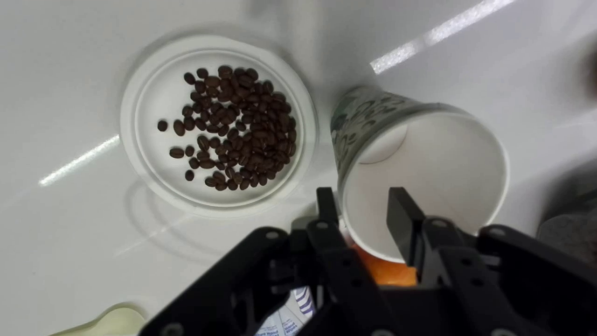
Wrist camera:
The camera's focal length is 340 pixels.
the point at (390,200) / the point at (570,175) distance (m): 0.266
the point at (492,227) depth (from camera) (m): 0.123
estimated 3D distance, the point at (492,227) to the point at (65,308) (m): 0.400
